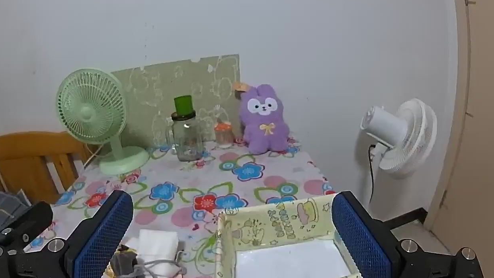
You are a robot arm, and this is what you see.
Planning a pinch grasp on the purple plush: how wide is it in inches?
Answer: 4.8 inches.
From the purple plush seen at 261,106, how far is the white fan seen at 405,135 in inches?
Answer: 19.6 inches.
